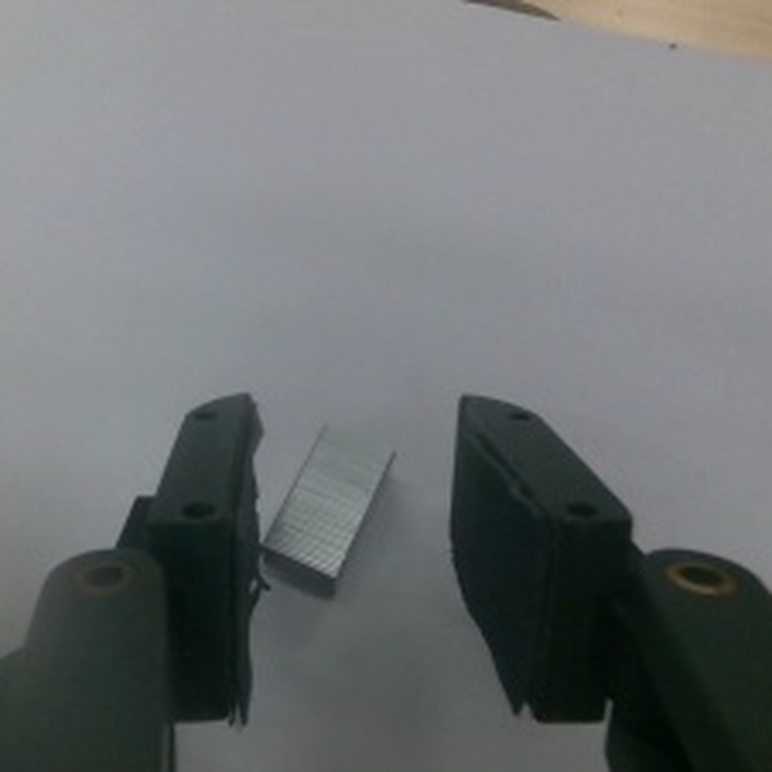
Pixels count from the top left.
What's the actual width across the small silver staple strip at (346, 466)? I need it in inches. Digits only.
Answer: 0.5
